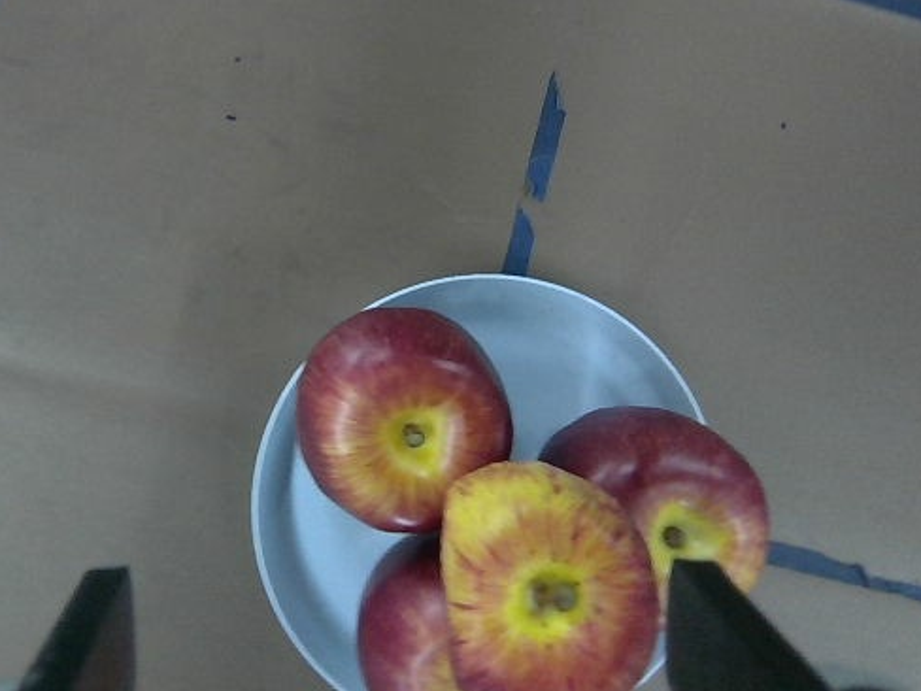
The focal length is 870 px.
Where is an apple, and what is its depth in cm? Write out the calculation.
Location: (404, 408)
Edge pixels: (324, 492), (470, 337)
Size in pixels = sqrt((470 - 324)**2 + (492 - 337)**2) = 213 px
Actual size ~ 7.2 cm
Distance = focal length * actual size / size in pixels = 870 * 7.2 / 213 = 29.4 cm
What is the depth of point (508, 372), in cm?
35.5
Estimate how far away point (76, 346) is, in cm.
35.3
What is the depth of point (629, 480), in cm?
29.1
